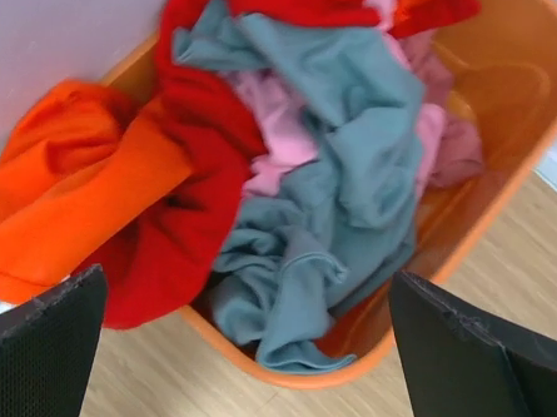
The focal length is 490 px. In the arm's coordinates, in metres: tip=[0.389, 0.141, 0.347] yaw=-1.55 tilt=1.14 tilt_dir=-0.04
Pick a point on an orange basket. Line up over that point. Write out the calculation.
Orange basket: pixel (518, 60)
Going straight down, the gripper lands at: (220, 315)
Error right in the image ≈ 0.263 m
Error up in the image ≈ 0.226 m
Image right, in the arm's axes = (cos(yaw), sin(yaw)) = (cos(-1.55), sin(-1.55)) = (0.021, -1.000)
Image up, in the arm's axes = (-sin(yaw), cos(yaw)) = (1.000, 0.021)
Move = error right × image right + error up × image up = 0.263 × (0.021, -1.000) + 0.226 × (1.000, 0.021) = (0.232, -0.258) m
Target = tip + move = (0.389, 0.141) + (0.232, -0.258) = (0.621, -0.117) m
Distance to move = √(0.232² + (-0.258)²) = 0.347 m
Lined up before moving (within 0.02 m)? 0.347 ≥ 0.02, so no
